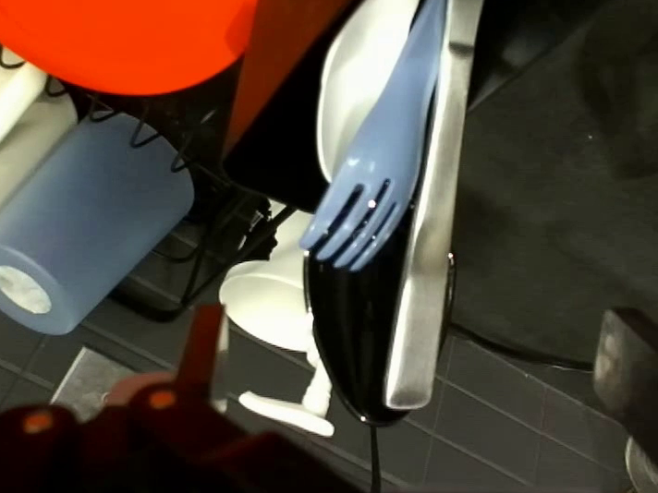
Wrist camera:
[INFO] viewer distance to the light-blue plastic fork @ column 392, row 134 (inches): 8
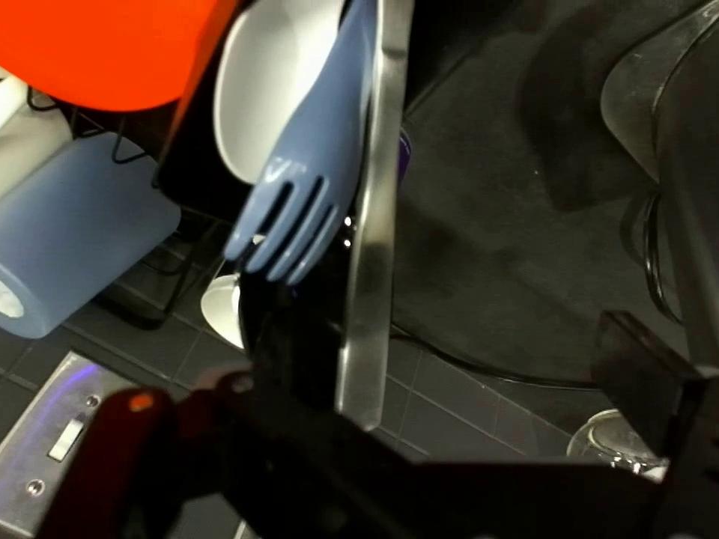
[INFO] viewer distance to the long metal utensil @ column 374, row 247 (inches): 6
